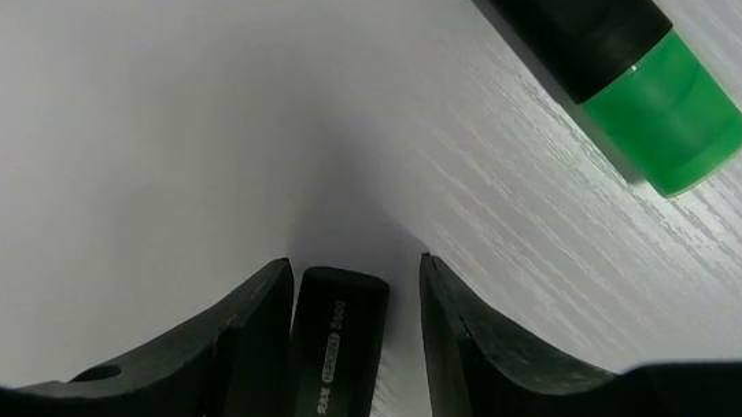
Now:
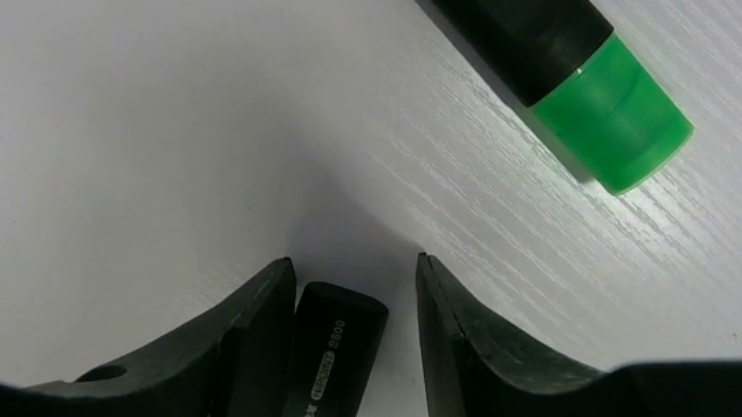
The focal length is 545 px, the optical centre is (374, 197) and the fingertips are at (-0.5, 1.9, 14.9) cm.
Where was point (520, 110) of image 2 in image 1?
[570, 107]
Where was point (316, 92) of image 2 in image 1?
[361, 85]
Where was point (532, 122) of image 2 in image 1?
[582, 120]
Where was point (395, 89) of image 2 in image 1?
[442, 83]
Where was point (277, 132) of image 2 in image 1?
[314, 129]
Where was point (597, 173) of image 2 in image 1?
[648, 174]
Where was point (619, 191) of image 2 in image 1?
[670, 193]
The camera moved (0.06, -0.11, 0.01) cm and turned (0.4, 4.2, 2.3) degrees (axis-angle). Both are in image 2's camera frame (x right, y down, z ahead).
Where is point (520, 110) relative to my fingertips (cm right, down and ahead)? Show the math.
Same point in image 1: (570, 107)
Lens distortion: small
Without the rotation = (570, 107) rotated by (-0.4, -4.2, -2.3) degrees = (522, 106)
Shift in y = 106 - 110 = -4 px, too small to triangulate
Depth ≈ 14.1 cm
Right of the camera = (x - centre x) · depth / focal length = (520 - 374) · 14.1 / 545 = 3.8 cm
Down from the camera = (y - centre y) · depth / focal length = (110 - 197) · 14.1 / 545 = -2.3 cm
From the fingertips = (right, down, depth) - fingertips = (3.8, -2.3, 14.1) - (-0.5, 1.9, 14.9) = (4.3, -4.2, -0.8) cm
Between the fingers? no
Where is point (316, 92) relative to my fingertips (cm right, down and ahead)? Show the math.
Same point in image 1: (361, 85)
Lens distortion: small
Without the rotation = (361, 85) rotated by (-0.4, -4.2, -2.3) degrees = (317, 90)
Shift in y = 90 - 92 = -2 px, too small to triangulate
Depth ≈ 14.0 cm
Right of the camera = (x - centre x) · depth / focal length = (316 - 374) · 14.0 / 545 = -1.5 cm
Down from the camera = (y - centre y) · depth / focal length = (92 - 197) · 14.0 / 545 = -2.7 cm
From the fingertips = (right, down, depth) - fingertips = (-1.5, -2.7, 14.0) - (-0.5, 1.9, 14.9) = (-1.0, -4.6, -0.9) cm
Between the fingers? no
